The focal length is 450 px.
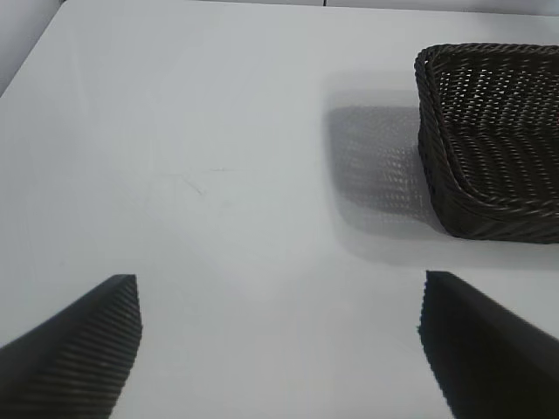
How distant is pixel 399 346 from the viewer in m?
0.354

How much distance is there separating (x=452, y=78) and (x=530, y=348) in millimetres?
421

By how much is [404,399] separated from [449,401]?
24.3 centimetres

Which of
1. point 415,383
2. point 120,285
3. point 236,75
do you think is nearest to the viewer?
point 120,285

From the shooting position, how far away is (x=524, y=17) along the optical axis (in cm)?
67.5

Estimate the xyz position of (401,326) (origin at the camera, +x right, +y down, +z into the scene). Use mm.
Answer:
(94, 104, 365)

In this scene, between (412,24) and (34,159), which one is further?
(412,24)

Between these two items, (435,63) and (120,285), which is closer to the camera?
(120,285)

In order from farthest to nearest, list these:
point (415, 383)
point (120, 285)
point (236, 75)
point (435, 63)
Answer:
point (236, 75), point (435, 63), point (415, 383), point (120, 285)

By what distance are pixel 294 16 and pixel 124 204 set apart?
38.2 cm

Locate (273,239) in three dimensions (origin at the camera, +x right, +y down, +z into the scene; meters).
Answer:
(-0.010, 0.038, 0.411)

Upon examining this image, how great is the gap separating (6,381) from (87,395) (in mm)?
24

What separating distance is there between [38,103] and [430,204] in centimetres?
43.8

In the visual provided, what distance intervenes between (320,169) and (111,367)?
383 millimetres

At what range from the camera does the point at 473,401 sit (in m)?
0.101

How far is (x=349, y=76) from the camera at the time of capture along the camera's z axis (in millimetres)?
569

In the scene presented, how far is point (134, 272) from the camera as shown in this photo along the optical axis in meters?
0.383

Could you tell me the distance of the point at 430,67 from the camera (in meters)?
0.418

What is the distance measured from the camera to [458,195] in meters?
0.357

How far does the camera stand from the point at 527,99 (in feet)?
1.562

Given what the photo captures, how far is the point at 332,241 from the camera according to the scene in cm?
41.4

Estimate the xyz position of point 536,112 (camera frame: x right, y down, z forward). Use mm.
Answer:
(270, -92, 487)

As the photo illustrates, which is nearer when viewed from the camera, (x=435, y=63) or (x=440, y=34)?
(x=435, y=63)
